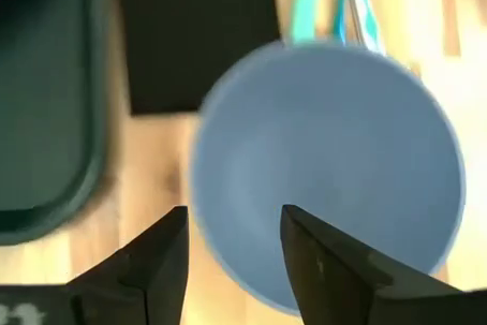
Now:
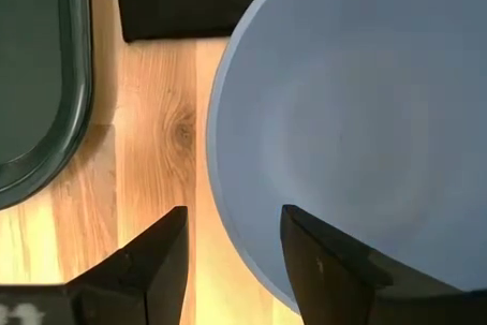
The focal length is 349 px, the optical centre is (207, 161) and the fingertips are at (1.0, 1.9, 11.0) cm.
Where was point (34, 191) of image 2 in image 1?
[61, 225]
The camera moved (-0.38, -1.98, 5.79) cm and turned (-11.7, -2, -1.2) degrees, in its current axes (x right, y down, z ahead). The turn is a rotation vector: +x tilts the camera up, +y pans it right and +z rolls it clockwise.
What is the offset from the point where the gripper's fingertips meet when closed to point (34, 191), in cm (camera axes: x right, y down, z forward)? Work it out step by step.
Same point in image 1: (61, 225)
Lens distortion: small
Corrected for the turn = (61, 225) rotated by (11.7, 2, 1.2) degrees = (77, 150)
Disparity in x = 77 - 34 = 43 px
Pixels from centre = 77 - 207 = -130 px
Depth = (focal length * move right - pixels from centre * move ahead) / disparity = (349 * (-0.38) - (-130) * 5.79) / 43 = (-132.62 - (-752.7)) / 43 = 620.08 / 43 = 14.4 cm
Right of the camera = (x - centre x) * depth / focal length = (34 - 207) * 14.4 / 349 = -7.1 cm
Down from the camera = (y - centre y) * depth / focal length = (191 - 161) * 14.4 / 349 = 1.2 cm
Offset = (right, down, depth) - fingertips = (-7.1, 1.2, 14.4) - (1.0, 1.9, 11.0) = (-8.1, -0.7, 3.4) cm
Between the fingers? no
